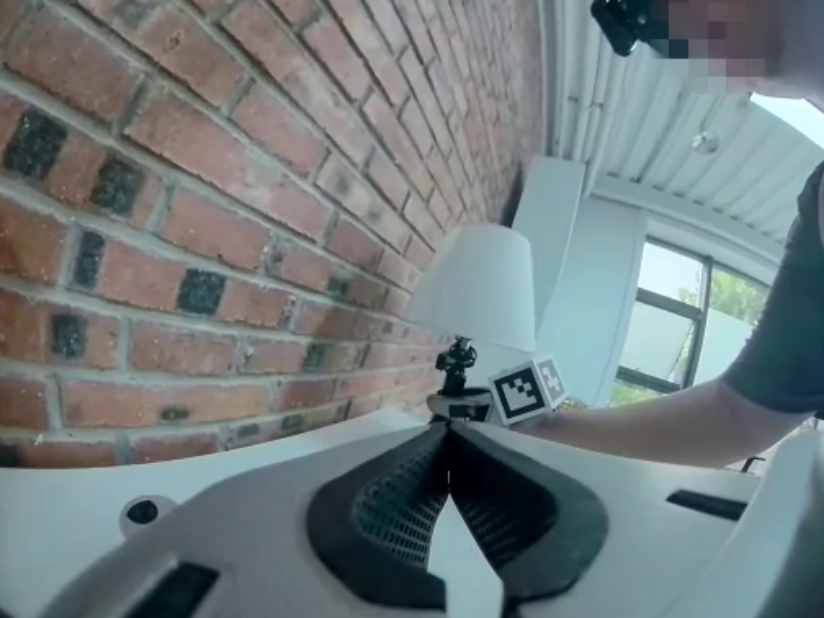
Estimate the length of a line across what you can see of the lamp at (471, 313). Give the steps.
Real size ≈ 18.7 cm
Edges: (404, 313), (533, 313)
Apparent size = 533 - 404 = 129 px
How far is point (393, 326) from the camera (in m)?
0.52
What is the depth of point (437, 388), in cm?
99.3
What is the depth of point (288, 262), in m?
0.26
